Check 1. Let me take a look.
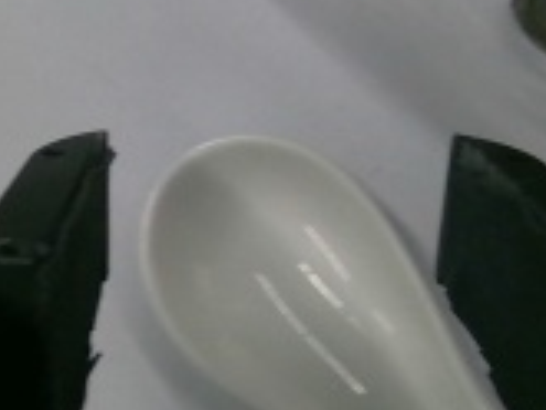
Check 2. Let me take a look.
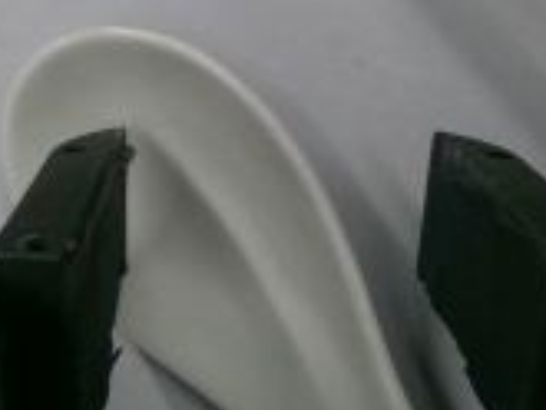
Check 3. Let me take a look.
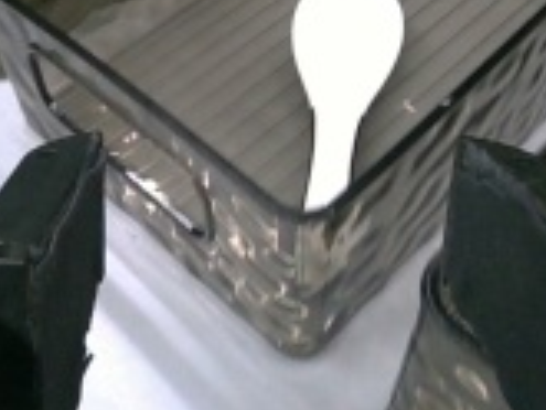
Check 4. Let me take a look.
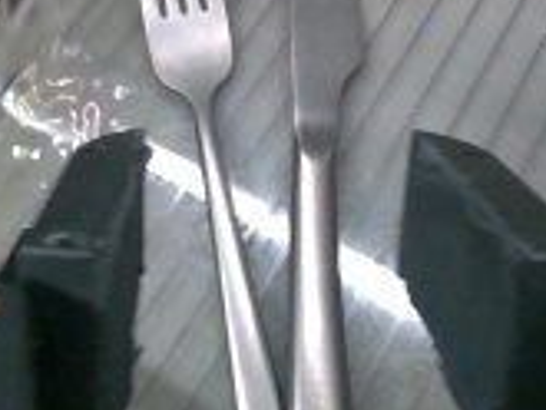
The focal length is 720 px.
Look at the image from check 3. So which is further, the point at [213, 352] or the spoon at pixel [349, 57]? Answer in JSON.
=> {"estimate": "spoon at pixel [349, 57]"}
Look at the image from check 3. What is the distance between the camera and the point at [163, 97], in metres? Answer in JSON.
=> {"estimate_m": 0.284}
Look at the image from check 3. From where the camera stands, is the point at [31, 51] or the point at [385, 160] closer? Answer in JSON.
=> {"estimate": "point at [385, 160]"}
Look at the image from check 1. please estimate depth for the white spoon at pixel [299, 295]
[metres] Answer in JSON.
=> {"estimate_m": 0.141}
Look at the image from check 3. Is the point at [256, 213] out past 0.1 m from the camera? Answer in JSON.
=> {"estimate": true}
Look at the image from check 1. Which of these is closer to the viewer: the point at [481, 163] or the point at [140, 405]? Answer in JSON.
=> {"estimate": "point at [481, 163]"}
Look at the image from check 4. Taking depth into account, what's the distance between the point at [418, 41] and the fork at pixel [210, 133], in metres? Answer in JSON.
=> {"estimate_m": 0.065}
